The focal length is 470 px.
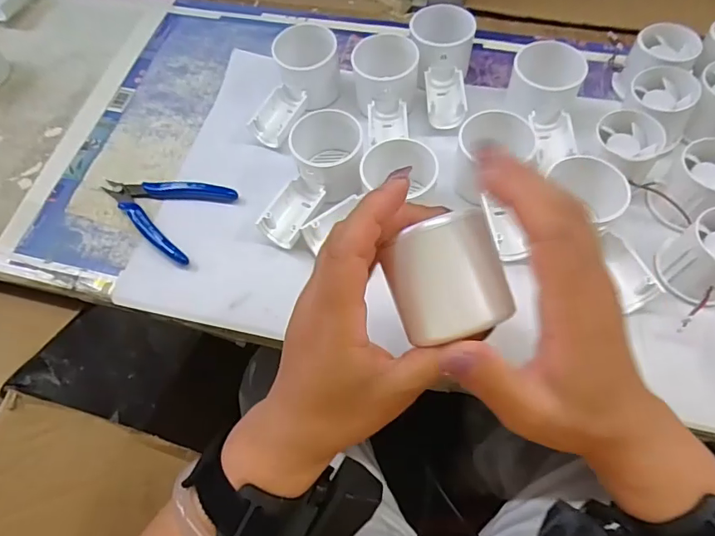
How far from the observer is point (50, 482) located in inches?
13.05

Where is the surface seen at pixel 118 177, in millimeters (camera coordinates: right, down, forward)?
(-222, -84, 440)

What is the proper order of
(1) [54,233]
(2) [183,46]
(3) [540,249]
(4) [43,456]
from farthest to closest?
1. (2) [183,46]
2. (1) [54,233]
3. (4) [43,456]
4. (3) [540,249]

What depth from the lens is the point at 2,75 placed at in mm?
516

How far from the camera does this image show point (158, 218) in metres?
0.42

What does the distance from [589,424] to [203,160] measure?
381 millimetres

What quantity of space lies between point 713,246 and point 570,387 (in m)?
0.21

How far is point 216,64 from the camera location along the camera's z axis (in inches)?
19.93

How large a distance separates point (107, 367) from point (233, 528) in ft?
1.99

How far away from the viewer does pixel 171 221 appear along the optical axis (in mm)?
416

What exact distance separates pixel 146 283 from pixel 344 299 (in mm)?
242

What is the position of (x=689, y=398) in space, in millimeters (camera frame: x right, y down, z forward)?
(227, 90, 325)

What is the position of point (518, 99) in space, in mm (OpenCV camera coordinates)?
(145, -152, 427)

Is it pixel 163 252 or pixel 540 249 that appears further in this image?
pixel 163 252

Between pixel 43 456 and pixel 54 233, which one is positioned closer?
pixel 43 456

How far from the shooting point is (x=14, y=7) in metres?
0.56

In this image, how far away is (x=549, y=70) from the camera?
1.342 ft

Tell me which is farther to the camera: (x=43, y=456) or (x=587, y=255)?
(x=43, y=456)

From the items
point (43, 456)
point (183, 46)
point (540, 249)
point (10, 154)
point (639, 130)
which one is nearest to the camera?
point (540, 249)

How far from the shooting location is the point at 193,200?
42.6cm

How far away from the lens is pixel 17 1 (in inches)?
21.90

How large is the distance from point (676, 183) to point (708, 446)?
0.672ft

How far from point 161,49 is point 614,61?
0.47 metres
